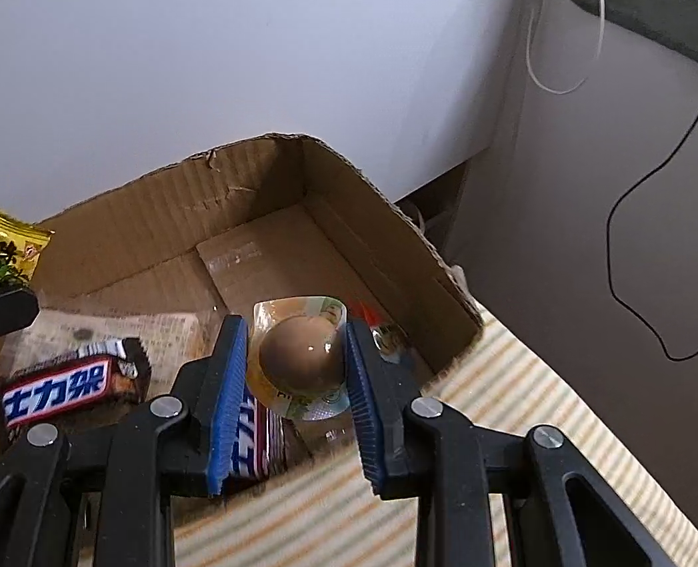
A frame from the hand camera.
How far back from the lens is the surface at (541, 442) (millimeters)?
74 millimeters
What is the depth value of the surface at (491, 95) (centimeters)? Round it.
45 centimeters
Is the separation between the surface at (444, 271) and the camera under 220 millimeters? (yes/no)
yes
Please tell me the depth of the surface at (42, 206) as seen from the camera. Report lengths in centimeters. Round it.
20 centimeters
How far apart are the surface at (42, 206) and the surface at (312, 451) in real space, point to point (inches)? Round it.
8 inches
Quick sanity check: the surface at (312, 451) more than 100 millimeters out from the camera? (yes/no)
yes
